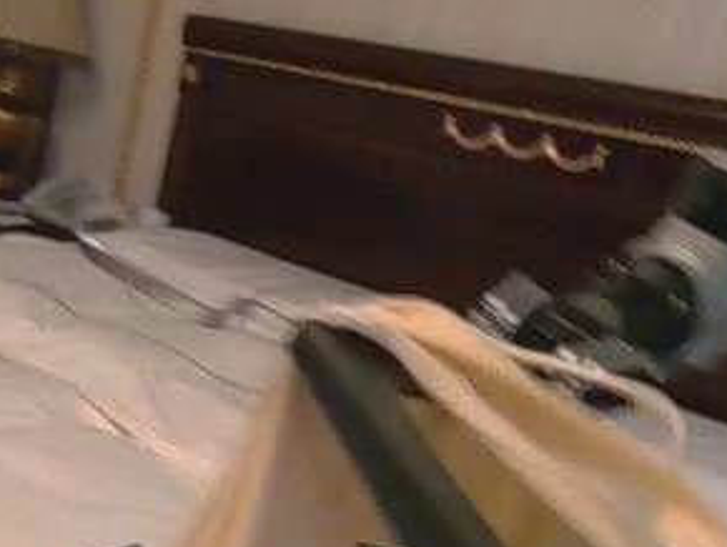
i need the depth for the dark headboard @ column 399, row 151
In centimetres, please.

about 221.8 cm

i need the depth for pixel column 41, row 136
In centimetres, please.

about 283.3 cm

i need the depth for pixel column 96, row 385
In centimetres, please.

about 122.2 cm

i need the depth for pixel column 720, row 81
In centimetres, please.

about 191.1 cm

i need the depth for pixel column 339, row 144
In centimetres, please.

about 230.6 cm

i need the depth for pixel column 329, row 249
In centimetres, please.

about 232.9 cm

